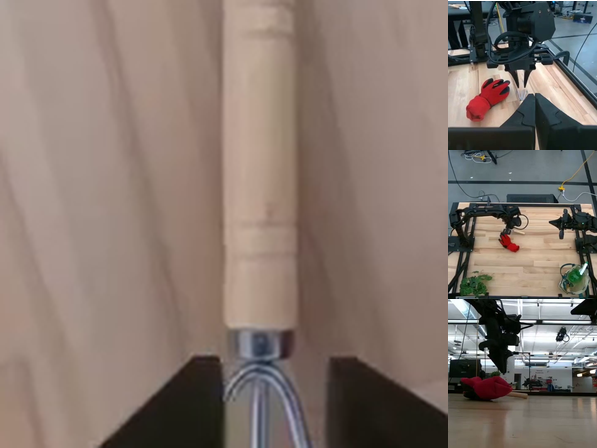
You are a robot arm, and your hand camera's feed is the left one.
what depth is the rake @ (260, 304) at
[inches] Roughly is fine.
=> It's about 7 inches away.
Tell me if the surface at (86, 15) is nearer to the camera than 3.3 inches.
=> no
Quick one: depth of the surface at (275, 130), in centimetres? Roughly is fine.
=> 18 centimetres.
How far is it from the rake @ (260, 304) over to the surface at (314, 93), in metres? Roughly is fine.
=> About 0.05 metres apart.
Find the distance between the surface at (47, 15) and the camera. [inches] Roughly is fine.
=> 8 inches from the camera.
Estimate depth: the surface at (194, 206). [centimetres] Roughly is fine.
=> 20 centimetres or so.
